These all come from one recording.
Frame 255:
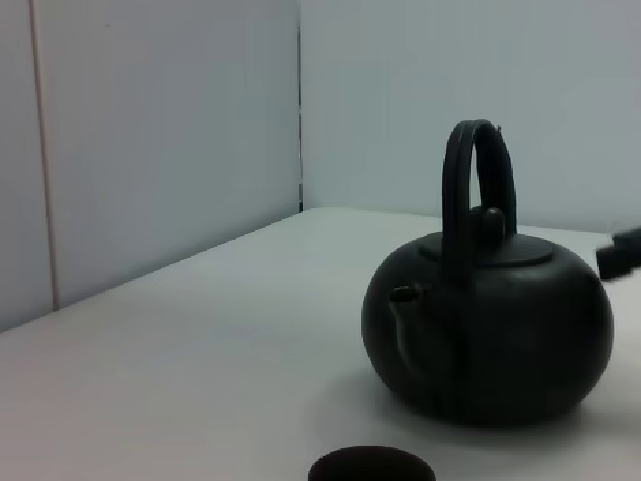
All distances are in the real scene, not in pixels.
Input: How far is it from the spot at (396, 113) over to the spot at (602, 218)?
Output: 0.243 m.
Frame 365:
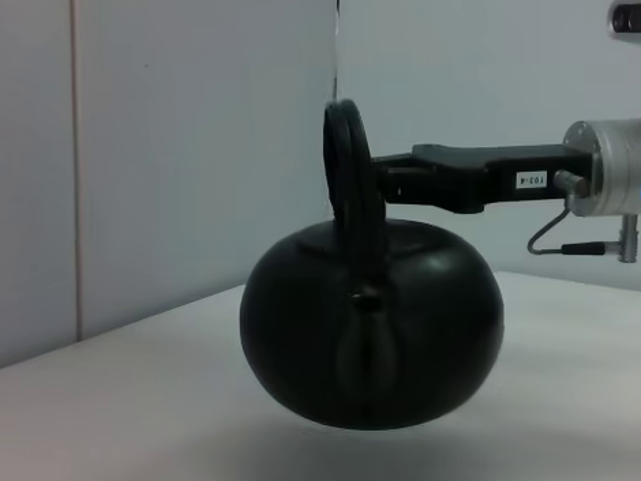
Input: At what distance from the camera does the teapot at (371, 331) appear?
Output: 0.347 m.
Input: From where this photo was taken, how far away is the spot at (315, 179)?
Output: 0.930 m.
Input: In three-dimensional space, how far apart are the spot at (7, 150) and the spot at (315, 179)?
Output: 0.428 m.
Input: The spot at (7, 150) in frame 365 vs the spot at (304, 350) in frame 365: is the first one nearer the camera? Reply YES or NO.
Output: NO.
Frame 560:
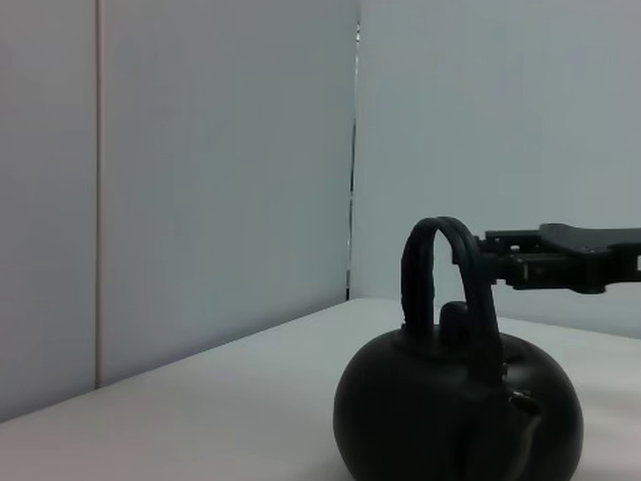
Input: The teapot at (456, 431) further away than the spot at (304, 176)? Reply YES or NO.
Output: NO.
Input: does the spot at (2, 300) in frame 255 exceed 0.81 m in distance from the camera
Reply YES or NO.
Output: NO.
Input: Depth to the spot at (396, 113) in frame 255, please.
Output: 0.914 m.
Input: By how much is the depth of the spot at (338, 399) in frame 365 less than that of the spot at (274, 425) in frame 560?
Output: 0.207 m.
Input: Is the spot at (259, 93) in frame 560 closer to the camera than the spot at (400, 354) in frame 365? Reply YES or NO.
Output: NO.
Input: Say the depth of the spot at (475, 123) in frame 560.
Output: 0.890 m.
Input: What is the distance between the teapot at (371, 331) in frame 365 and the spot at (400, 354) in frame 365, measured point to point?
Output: 0.015 m.
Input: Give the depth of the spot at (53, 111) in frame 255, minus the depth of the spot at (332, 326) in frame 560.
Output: -0.229 m.
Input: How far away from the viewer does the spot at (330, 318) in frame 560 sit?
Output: 0.876 m.
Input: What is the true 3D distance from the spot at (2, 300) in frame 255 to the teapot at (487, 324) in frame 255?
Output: 0.356 m.
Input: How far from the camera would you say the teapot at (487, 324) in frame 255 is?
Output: 0.400 m.
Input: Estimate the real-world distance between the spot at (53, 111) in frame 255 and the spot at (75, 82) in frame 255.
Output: 0.031 m.
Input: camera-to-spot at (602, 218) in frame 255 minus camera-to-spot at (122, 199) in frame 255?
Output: 0.168 m.
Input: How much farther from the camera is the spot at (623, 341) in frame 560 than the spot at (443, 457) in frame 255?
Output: 0.409 m.
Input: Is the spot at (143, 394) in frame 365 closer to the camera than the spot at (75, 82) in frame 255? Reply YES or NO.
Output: YES.
